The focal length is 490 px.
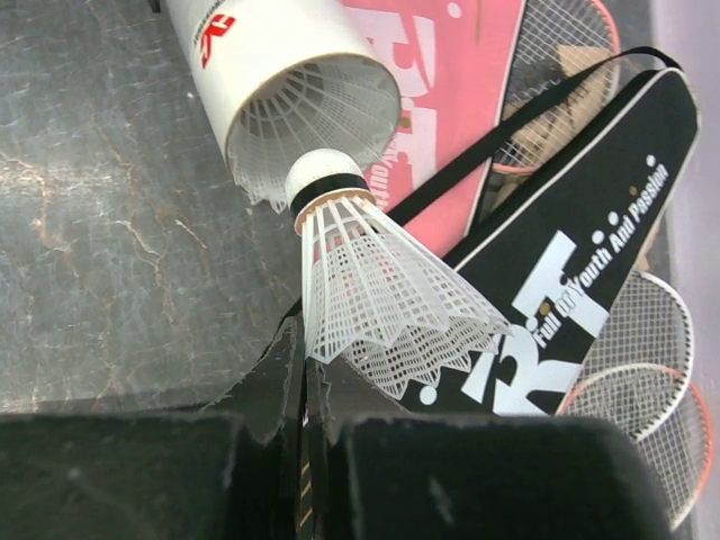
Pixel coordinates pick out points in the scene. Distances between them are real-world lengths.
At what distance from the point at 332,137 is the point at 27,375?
1.023 ft

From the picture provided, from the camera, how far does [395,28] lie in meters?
0.445

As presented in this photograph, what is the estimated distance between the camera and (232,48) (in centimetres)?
15.4

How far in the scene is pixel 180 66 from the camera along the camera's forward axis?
40.1 cm

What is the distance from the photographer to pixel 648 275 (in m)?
0.539

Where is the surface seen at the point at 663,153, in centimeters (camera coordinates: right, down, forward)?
(29.8, -11.5, 51.1)

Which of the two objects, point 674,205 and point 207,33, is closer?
point 207,33

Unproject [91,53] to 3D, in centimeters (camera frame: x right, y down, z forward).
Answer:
(-21.9, -17.7, 37.4)

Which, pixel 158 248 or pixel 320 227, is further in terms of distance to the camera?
pixel 158 248

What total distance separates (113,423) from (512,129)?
49.0cm

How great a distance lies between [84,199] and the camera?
365 millimetres

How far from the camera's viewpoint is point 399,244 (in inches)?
5.25

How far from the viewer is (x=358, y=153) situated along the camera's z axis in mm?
193

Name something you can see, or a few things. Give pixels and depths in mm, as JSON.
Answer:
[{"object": "white shuttlecock", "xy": [377, 281], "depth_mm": 123}]

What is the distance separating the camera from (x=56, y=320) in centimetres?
35.1

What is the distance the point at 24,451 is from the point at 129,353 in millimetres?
379

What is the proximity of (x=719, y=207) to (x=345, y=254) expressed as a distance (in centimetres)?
60.8

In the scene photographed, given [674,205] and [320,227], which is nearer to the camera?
[320,227]
